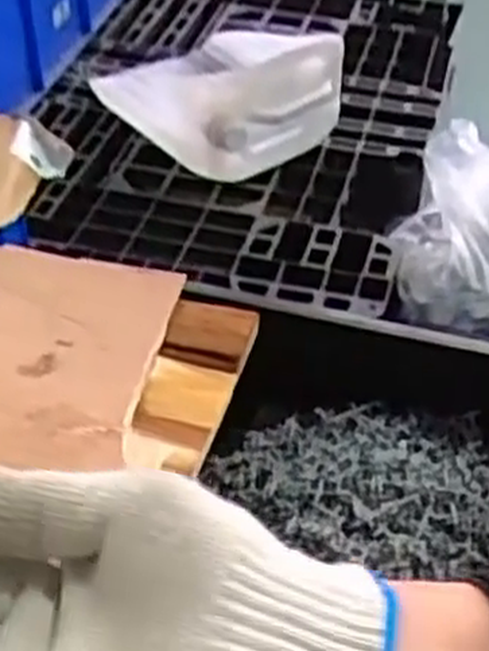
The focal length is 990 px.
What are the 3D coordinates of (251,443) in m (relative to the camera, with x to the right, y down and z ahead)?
(0.008, 0.134, 1.120)

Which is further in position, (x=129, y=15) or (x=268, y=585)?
(x=129, y=15)

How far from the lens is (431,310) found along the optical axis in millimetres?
1271

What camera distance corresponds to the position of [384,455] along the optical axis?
1058 mm

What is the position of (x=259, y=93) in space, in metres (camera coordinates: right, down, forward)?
(0.022, -0.335, 1.471)

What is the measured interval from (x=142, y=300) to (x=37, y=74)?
3.830 feet

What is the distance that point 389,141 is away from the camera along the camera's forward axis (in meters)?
1.67

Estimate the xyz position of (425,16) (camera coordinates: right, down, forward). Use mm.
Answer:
(370, -629, 2074)

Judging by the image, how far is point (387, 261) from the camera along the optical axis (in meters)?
1.42

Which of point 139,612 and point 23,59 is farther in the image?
point 23,59

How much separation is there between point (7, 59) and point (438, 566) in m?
1.06

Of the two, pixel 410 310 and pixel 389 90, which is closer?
pixel 410 310

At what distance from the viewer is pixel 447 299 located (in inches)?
49.03

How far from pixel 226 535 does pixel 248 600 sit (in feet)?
0.07

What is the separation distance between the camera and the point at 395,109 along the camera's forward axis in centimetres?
176.1

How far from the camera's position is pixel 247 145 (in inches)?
59.49

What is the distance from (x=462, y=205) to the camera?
1.27 meters

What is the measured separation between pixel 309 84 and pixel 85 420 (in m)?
1.10

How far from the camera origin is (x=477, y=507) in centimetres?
102.0

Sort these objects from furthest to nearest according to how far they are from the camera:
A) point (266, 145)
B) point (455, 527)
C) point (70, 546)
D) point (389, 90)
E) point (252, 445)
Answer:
point (389, 90)
point (266, 145)
point (252, 445)
point (455, 527)
point (70, 546)

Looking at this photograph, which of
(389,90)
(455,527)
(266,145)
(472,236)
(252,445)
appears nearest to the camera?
(455,527)

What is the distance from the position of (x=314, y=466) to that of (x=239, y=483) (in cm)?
8.7

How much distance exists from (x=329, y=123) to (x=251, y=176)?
0.549 ft
